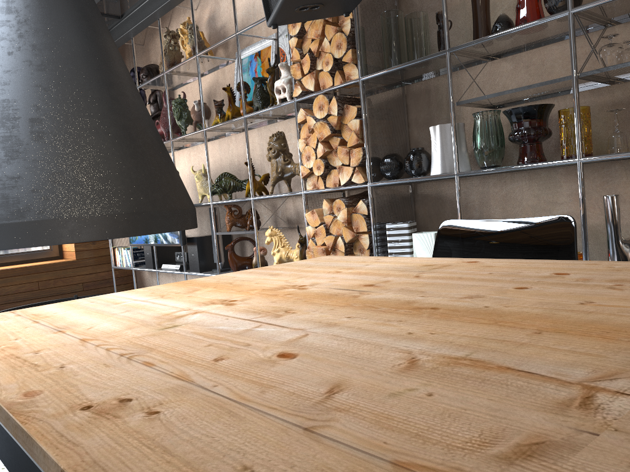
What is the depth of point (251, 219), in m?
4.01
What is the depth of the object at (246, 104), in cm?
395.8
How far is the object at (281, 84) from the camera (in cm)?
368.0
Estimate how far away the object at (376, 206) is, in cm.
313.7
